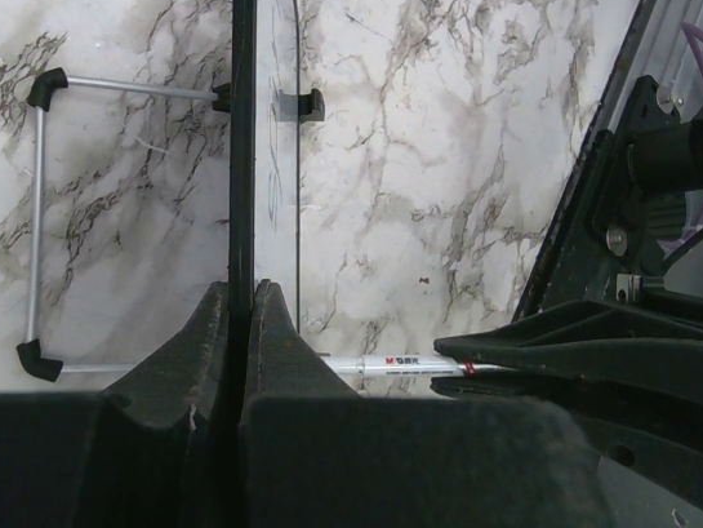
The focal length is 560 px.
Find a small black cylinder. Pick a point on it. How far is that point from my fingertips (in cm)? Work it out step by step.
Where the fingertips would meet: at (245, 295), depth ~ 14.9 cm
Small black cylinder: at (667, 173), depth ~ 49.3 cm
Ahead = object depth - fingertip depth = 49.3 - 14.9 = 34.4 cm
Right of the fingertips ~ 36.0 cm
Down from the fingertips ~ -6.4 cm
Total distance = sqrt(ahead**2 + right**2 + down**2) = sqrt(34.4**2 + 36.0**2 + (-6.4)**2) = 50.2 cm
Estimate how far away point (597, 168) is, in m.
0.502
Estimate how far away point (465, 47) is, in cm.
44.9
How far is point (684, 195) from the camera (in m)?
0.549
